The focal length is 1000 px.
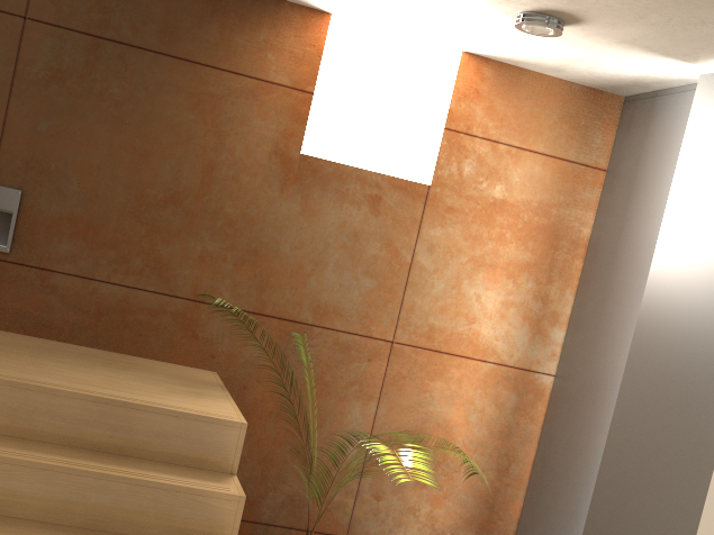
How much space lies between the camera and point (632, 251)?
4.26 metres

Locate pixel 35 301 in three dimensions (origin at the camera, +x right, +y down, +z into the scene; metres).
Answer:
(-1.33, 0.14, 4.07)

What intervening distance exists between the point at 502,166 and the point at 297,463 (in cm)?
161

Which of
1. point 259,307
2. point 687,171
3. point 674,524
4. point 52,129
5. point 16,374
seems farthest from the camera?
point 259,307

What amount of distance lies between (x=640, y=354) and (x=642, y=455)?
38cm

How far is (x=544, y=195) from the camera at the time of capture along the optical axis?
15.0 feet

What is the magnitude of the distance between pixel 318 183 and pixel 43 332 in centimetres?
132

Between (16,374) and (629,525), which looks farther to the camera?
(629,525)

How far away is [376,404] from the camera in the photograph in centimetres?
447

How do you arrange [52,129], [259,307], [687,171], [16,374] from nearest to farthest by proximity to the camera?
1. [16,374]
2. [687,171]
3. [52,129]
4. [259,307]

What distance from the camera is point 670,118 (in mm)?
4214

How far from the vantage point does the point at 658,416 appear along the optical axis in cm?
363

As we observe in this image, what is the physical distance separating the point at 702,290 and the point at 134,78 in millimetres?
2361

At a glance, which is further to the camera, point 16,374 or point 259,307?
point 259,307

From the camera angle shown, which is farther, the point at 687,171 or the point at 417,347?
the point at 417,347

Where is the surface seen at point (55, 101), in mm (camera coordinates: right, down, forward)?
(-1222, -671, 4043)

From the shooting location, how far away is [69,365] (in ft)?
11.8

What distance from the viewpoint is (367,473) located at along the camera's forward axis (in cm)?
448

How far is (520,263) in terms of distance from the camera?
15.0 feet

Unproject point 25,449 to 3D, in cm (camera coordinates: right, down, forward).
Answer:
(-103, 56, 302)

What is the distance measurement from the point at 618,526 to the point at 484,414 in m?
1.03

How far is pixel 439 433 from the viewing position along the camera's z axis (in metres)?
4.55

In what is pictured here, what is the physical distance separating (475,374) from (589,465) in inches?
26.6
